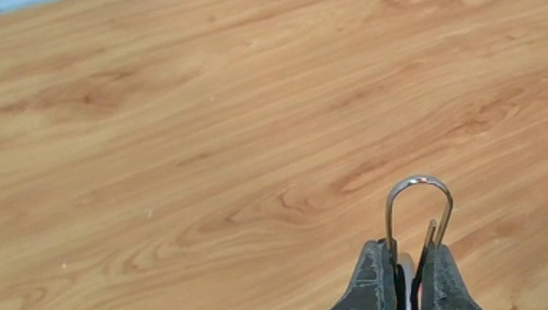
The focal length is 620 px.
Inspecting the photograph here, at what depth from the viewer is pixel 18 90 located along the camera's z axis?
58.3 centimetres

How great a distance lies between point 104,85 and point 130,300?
0.219 metres

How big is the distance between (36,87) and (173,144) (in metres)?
0.140

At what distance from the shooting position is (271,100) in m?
0.554

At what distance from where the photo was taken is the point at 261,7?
646 millimetres

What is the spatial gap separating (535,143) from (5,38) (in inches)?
19.03

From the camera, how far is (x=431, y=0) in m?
0.642

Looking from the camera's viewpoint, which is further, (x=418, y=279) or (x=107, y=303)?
(x=107, y=303)

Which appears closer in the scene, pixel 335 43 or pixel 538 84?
pixel 538 84

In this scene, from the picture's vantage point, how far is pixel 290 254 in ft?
1.455

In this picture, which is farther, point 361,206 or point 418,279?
point 361,206

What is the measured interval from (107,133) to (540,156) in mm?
351

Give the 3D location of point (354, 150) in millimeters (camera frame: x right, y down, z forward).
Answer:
(66, -3, 506)

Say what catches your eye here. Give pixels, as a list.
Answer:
- thin silver wire keyring [420,208]

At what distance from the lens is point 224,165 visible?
0.506 m

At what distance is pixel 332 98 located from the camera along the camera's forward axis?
21.61 inches

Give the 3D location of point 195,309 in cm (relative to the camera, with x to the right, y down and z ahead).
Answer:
(-4.9, 10.1, 42.3)

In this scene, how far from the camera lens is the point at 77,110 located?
561mm
